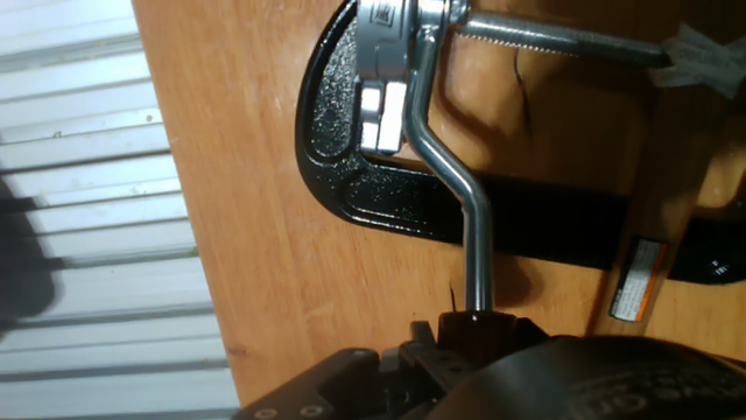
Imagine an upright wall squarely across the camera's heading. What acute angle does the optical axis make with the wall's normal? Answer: 70°
